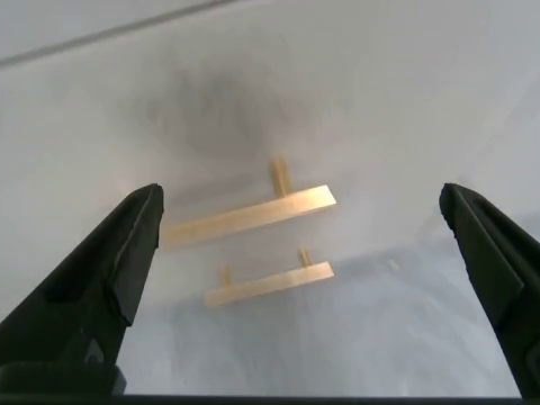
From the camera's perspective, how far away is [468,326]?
0.588 m

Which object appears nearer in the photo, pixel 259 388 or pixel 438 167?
pixel 438 167

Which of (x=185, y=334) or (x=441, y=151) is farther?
(x=185, y=334)

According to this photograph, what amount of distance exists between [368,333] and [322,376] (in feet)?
0.342

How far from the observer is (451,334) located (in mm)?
589

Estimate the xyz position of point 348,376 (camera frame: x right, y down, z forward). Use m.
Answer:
(0.128, 0.285, 0.598)

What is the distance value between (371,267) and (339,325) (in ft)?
0.382

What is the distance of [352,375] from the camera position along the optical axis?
59.7 centimetres

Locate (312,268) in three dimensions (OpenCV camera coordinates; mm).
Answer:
(55, 86, 478)

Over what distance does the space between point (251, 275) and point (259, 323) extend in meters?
0.218

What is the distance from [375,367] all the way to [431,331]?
11.0 cm

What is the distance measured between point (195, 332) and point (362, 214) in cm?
44.7

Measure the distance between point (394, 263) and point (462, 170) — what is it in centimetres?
35.9

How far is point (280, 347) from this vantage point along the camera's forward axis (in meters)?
0.635

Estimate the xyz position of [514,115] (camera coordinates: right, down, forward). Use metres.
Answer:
(0.169, -0.060, 0.249)

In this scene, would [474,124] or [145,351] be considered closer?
[474,124]

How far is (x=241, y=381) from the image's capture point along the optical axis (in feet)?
2.058

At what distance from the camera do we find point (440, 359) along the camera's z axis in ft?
1.902

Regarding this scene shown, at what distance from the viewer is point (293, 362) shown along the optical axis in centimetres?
62.1

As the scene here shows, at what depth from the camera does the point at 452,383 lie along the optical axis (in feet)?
1.853

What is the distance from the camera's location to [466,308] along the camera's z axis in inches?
23.54
